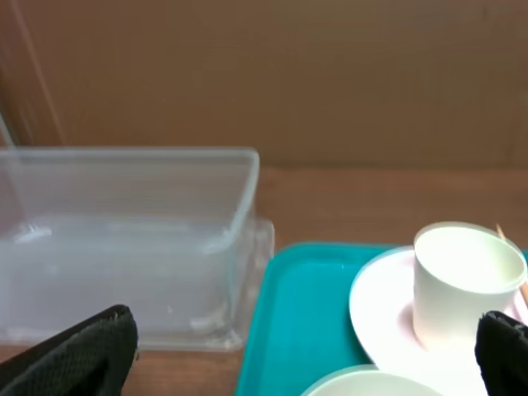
Query: Do you agree or disagree: the gripper isn't to the left of the cup in the wrist camera image.
(1) agree (2) disagree
Result: 2
Query: In the camera's view, which direction should the gripper travel to get farther from the cup, left or right?
(1) right (2) left
Result: 2
